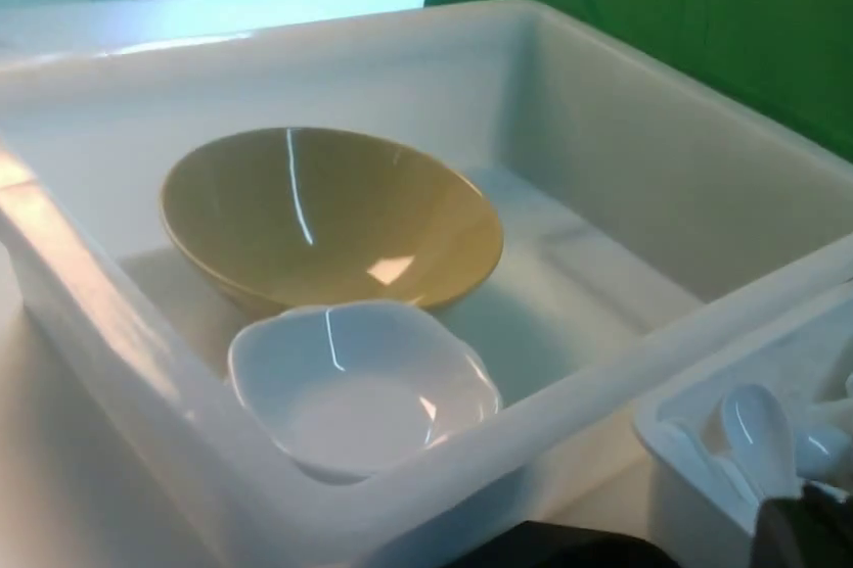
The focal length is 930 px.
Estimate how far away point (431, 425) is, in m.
0.48
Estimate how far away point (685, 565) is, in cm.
51.2
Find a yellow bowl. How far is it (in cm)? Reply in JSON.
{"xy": [317, 217], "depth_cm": 70.0}
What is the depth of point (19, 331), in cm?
61.3
